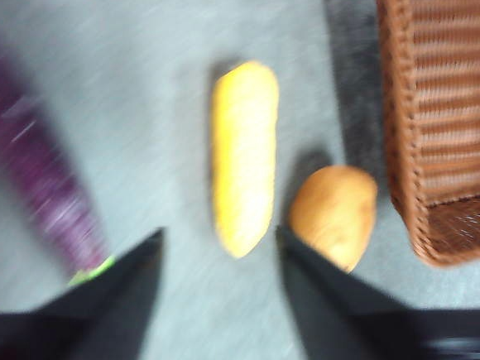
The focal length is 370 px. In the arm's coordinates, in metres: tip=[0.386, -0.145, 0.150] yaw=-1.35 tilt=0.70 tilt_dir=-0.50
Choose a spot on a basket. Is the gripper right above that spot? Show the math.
Basket: pixel (427, 3)
Going straight down, the gripper lands at: (123, 230)
Gap right in the picture ≈ 0.300 m
Gap up in the picture ≈ 0.229 m
Picture right, in the arm's axes = (cos(yaw), sin(yaw)) = (cos(-1.35), sin(-1.35)) = (0.219, -0.976)
Picture up, in the arm's axes = (-sin(yaw), cos(yaw)) = (0.976, 0.219)
Move = gap right × picture right + gap up × picture up = 0.300 × (0.219, -0.976) + 0.229 × (0.976, 0.219) = (0.289, -0.243) m
Goal = tip + move = (0.386, -0.145) + (0.289, -0.243) = (0.675, -0.388) m
Length of the move = √(0.289² + (-0.243)²) = 0.378 m
Lined up (within 0.02 m)? 0.378 ≥ 0.02, so no
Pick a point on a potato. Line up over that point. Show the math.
Potato: pixel (332, 217)
Going straight down, the gripper lands at: (123, 230)
Gap right in the picture ≈ 0.145 m
Gap up in the picture ≈ 0.007 m
Picture right, in the arm's axes = (cos(yaw), sin(yaw)) = (cos(-1.35), sin(-1.35)) = (0.219, -0.976)
Picture up, in the arm's axes = (-sin(yaw), cos(yaw)) = (0.976, 0.219)
Move = gap right × picture right + gap up × picture up = 0.145 × (0.219, -0.976) + 0.007 × (0.976, 0.219) = (0.039, -0.140) m
Goal = tip + move = (0.386, -0.145) + (0.039, -0.140) = (0.425, -0.285) m
Length of the move = √(0.039² + (-0.140)²) = 0.145 m
Lined up before moving (within 0.02 m)? 0.145 ≥ 0.02, so no
